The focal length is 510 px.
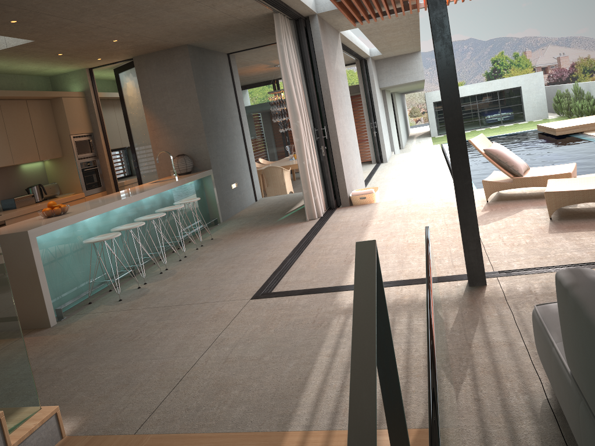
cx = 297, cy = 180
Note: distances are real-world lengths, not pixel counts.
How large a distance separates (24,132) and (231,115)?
351 centimetres

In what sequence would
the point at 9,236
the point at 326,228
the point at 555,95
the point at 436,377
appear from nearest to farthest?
the point at 436,377
the point at 9,236
the point at 326,228
the point at 555,95

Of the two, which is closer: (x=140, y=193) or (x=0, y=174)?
(x=140, y=193)

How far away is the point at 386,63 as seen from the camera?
1692 cm

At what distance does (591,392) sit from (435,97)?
31.7 m

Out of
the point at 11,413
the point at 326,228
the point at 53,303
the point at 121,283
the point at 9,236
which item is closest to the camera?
the point at 11,413

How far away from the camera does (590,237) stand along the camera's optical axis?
446 centimetres

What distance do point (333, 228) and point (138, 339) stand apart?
3255 millimetres

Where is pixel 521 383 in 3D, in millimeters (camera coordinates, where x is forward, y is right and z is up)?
(2458, 1072, -976)

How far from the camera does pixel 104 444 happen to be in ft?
8.48

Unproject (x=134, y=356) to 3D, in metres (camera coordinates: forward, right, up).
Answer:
(3.63, -1.15, -1.25)

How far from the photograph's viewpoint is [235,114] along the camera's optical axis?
9.90 meters

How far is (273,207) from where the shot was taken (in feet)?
30.1

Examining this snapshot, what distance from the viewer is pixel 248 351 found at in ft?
11.1

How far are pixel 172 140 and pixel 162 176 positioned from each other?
66 centimetres

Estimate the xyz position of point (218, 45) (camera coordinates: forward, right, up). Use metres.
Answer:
(8.83, -1.36, 2.32)

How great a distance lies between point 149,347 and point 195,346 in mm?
385

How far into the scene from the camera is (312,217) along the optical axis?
7.37 m

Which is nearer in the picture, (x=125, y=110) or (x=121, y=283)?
(x=121, y=283)

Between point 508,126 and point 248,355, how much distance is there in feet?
97.0

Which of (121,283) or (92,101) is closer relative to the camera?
(121,283)

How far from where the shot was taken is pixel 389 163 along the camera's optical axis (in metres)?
15.6

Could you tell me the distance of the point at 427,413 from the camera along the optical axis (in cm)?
236
